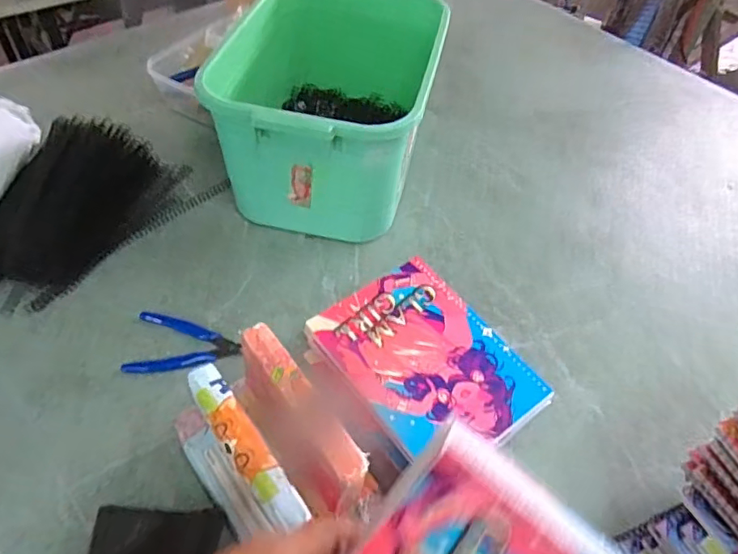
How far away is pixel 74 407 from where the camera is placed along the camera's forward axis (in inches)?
21.00

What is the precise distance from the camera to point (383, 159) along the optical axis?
0.566m

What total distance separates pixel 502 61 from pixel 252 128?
2.084 feet

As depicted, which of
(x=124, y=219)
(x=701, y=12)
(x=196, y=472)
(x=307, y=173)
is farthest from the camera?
(x=701, y=12)

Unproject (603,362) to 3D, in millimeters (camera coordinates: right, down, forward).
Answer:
(260, 95, 593)

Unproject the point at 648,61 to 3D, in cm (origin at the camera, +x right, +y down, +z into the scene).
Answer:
(55.2, -42.5, 104.4)

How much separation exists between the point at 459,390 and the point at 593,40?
914mm

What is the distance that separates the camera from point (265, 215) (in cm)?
67.5

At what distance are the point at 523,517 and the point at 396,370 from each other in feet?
0.784

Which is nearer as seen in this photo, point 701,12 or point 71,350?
point 71,350

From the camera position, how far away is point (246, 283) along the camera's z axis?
63.4 cm

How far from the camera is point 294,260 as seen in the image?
2.170 feet

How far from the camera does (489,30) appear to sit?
1060 millimetres

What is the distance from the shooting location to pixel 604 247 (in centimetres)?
69.9

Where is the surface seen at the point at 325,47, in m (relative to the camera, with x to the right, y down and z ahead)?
(-0.068, -0.360, 0.840)

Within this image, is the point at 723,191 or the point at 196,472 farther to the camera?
the point at 723,191

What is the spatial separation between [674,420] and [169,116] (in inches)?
31.62

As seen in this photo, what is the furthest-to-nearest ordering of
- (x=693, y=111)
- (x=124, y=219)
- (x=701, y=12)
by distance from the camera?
(x=701, y=12) > (x=693, y=111) > (x=124, y=219)

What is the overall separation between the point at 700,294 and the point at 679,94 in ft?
1.654

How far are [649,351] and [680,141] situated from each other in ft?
1.496

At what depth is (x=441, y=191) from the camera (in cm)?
75.6

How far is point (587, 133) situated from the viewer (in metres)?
0.887

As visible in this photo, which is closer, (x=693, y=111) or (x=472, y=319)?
(x=472, y=319)
